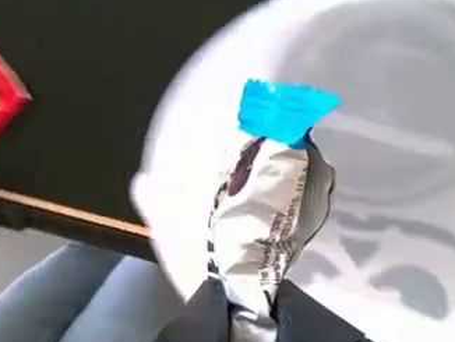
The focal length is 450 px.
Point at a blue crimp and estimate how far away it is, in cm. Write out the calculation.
Pixel: (281, 108)
Opposite edges: (240, 102), (316, 121)
Span in pixels = sqrt((316 - 240)**2 + (121 - 102)**2) = 78 px
Real span ~ 1.6 cm
Depth = focal length * real span / span in pixels = 450 * 1.6 / 78 = 9.2 cm
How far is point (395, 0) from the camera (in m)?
0.193
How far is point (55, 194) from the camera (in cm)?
32.5
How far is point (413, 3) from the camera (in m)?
0.193
